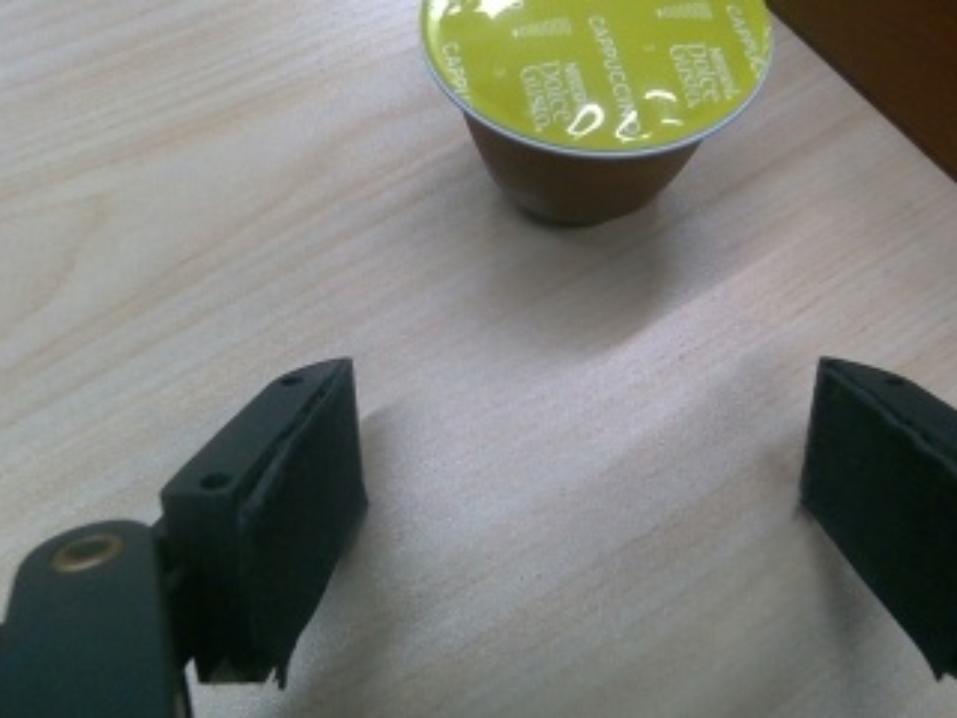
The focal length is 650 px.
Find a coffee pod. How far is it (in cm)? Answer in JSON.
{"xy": [593, 85], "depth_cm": 9.5}
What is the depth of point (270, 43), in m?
0.146
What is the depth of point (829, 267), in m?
0.128
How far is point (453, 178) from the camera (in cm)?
13.3
